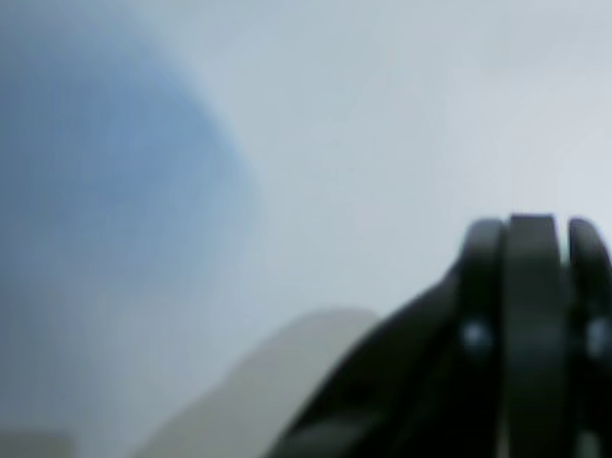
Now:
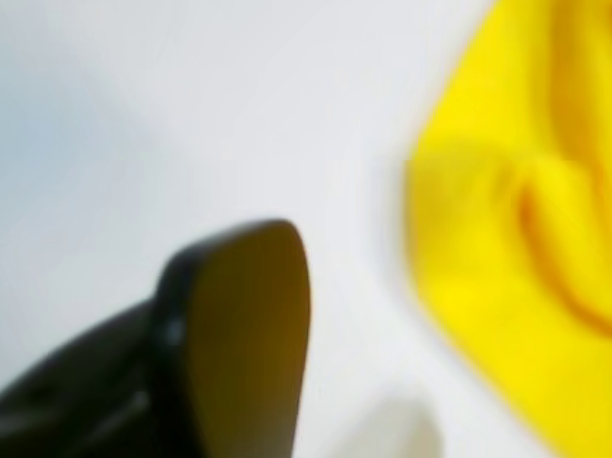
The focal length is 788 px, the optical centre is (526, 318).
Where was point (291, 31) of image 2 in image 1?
out of view
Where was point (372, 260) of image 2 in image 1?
out of view
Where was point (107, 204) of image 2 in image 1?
out of view
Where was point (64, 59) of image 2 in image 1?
out of view
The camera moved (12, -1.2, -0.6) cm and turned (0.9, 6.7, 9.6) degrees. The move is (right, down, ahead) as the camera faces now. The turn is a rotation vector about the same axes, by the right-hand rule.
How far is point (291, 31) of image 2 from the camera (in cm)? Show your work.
Match in image 1: out of view, so can't triangulate
Depth by eye ≈ 21.0 cm
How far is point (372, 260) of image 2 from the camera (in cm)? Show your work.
Match in image 1: out of view, so can't triangulate
Depth by eye ≈ 20.8 cm
